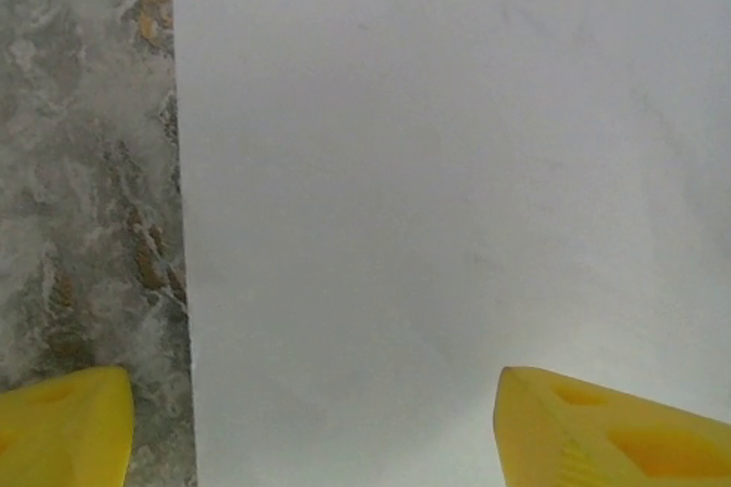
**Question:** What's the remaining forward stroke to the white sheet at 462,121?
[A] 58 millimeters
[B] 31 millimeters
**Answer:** [B] 31 millimeters

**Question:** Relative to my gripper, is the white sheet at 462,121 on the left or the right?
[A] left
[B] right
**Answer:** [B] right

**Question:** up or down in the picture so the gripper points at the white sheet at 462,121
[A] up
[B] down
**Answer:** [A] up

